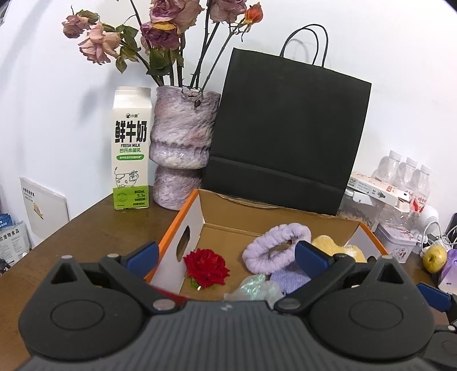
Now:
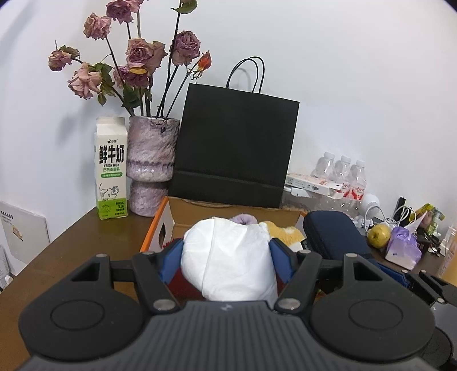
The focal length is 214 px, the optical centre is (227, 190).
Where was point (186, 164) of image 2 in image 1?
[225, 149]
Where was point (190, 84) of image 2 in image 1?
[234, 49]
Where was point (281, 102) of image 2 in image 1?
[350, 81]
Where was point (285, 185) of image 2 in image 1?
[347, 188]
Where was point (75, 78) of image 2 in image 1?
[86, 39]
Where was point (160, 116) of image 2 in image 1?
[195, 87]
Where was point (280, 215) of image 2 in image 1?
[334, 224]
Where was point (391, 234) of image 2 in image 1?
[447, 258]
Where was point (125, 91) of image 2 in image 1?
[152, 57]
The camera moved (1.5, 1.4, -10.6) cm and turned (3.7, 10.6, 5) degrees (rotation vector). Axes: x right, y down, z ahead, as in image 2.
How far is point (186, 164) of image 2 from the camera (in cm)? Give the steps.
In image 1: (225, 149)
Lens distortion: small
Corrected for the turn = (225, 149) rotated by (-3.7, -10.6, -5) degrees = (182, 165)
Disparity in x = 182 - 186 = -4 px, too small to triangulate
Depth: about 46.7 cm
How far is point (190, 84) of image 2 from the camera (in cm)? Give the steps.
In image 1: (234, 49)
Lens distortion: too large to triangulate
Depth: about 42.5 cm
